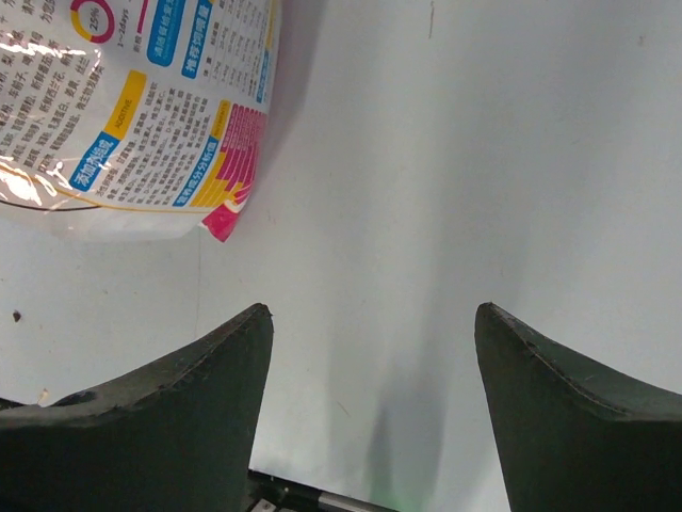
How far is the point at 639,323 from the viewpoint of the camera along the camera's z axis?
302 millimetres

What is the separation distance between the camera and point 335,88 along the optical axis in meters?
0.354

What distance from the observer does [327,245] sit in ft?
1.220

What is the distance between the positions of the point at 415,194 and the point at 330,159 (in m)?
0.072

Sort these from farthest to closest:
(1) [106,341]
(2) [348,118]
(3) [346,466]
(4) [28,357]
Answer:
(4) [28,357] → (1) [106,341] → (3) [346,466] → (2) [348,118]

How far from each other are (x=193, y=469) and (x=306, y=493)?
1.187 feet

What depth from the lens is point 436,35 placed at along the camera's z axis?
0.324 m

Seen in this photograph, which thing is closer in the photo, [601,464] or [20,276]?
[601,464]

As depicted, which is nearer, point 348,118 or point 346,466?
point 348,118

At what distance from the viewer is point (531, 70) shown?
306 millimetres

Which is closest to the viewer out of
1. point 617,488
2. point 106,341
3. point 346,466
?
point 617,488

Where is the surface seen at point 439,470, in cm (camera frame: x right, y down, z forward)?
(8.0, 17.3, 36.4)

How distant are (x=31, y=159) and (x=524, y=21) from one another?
0.995ft

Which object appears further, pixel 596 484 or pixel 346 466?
pixel 346 466

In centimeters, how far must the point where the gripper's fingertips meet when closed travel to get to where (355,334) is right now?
22.9

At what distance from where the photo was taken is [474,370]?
1.131ft

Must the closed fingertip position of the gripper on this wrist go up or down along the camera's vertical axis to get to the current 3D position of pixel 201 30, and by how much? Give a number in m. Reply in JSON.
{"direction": "up", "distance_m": 0.127}

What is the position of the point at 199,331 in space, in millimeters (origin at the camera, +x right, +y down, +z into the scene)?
(-126, 68, 422)

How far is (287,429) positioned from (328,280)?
0.141 metres

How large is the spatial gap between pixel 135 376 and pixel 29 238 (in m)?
0.473

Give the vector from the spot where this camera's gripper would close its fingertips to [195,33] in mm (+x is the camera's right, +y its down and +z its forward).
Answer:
(-79, -124, 74)

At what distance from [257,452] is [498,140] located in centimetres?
33.5

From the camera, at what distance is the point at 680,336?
295 mm

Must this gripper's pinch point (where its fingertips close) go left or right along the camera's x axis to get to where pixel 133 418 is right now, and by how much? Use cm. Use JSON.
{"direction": "left", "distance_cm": 4.0}

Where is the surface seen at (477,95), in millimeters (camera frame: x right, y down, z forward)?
(98, -114, 320)

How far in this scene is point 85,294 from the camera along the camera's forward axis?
460mm

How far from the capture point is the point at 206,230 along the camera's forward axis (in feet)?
1.338
